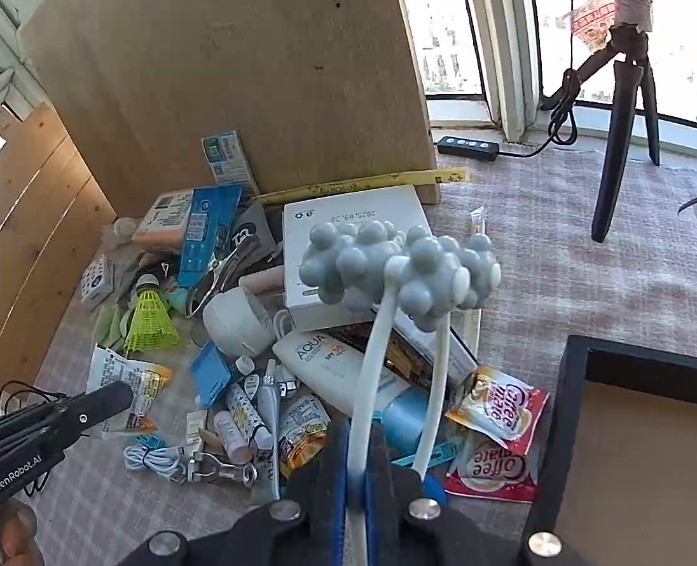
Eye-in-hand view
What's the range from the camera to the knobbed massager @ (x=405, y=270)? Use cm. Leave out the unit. 11
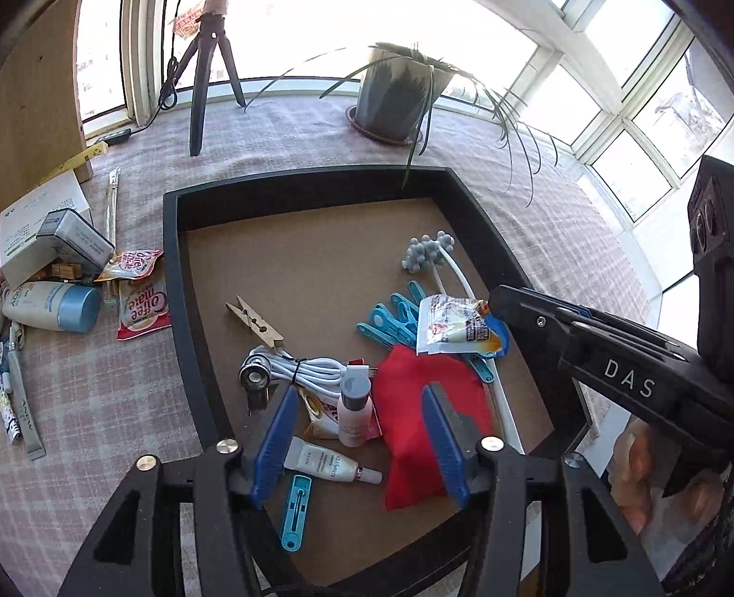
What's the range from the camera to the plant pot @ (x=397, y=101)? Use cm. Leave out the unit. 33
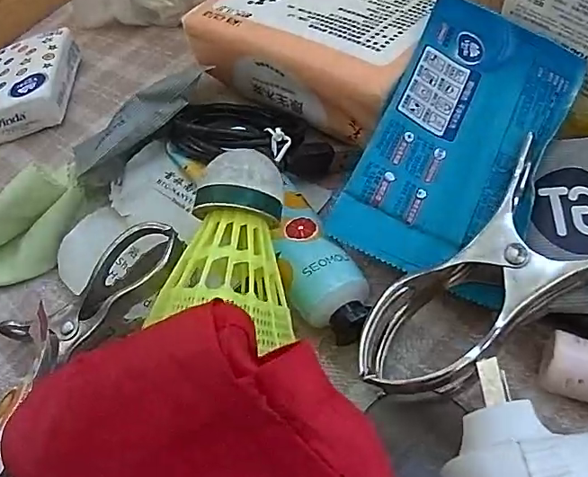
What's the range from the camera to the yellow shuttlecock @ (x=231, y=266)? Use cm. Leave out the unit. 14
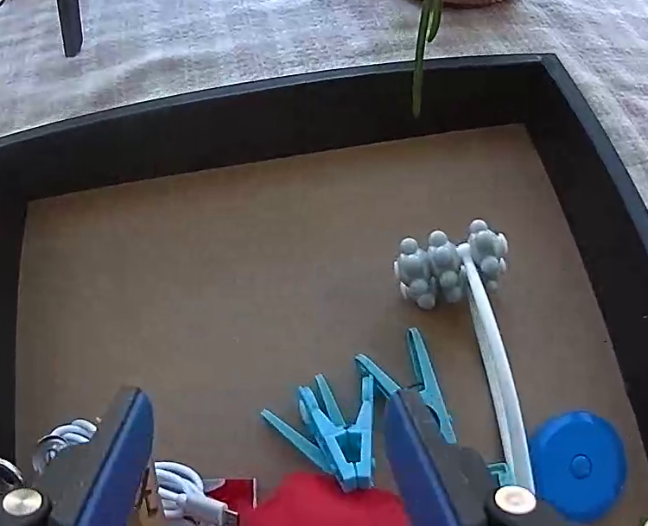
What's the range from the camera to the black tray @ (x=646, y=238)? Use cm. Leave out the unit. 20
